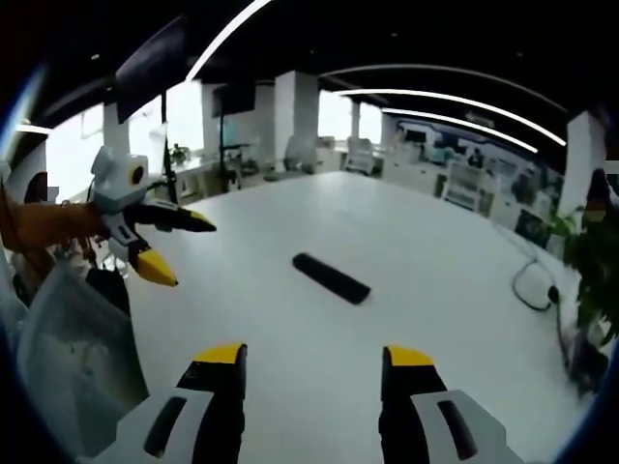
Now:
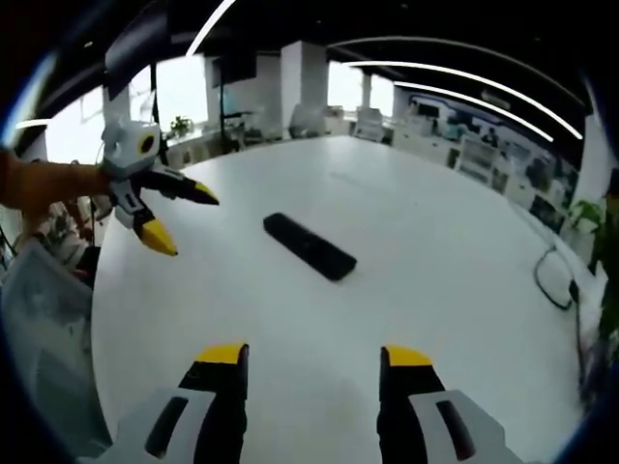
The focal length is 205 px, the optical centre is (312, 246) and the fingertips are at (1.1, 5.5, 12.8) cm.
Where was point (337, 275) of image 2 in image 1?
[355, 300]
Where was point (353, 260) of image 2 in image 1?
[366, 288]
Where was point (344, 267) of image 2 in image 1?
[360, 293]
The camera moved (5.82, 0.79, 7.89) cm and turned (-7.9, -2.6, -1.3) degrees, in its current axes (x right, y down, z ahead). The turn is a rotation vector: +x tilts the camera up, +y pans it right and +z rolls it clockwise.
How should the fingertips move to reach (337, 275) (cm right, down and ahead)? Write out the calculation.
Same point in image 1: (355, 300)
Lens distortion: too large to triangulate
Depth ≈ 22.3 cm
Right of the camera = (x − centre x) × depth ÷ focal length = (337 − 312) × 22.3 ÷ 205 = 2.7 cm
Down from the camera = (y − centre y) × depth ÷ focal length = (275 − 246) × 22.3 ÷ 205 = 3.2 cm
Offset = (right, down, depth) − fingertips = (2.7, 3.2, 22.3) − (1.1, 5.5, 12.8) = (1.6, -2.3, 9.5) cm
Is that point where the fingertips would close? no
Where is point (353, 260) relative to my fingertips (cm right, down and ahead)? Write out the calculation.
Same point in image 1: (366, 288)
Lens distortion: too large to triangulate
Depth ≈ 23.6 cm
Right of the camera = (x − centre x) × depth ÷ focal length = (353 − 312) × 23.6 ÷ 205 = 4.7 cm
Down from the camera = (y − centre y) × depth ÷ focal length = (260 − 246) × 23.6 ÷ 205 = 1.6 cm
Offset = (right, down, depth) − fingertips = (4.7, 1.6, 23.6) − (1.1, 5.5, 12.8) = (3.6, -3.9, 10.8) cm
Is that point where the fingertips would close? no
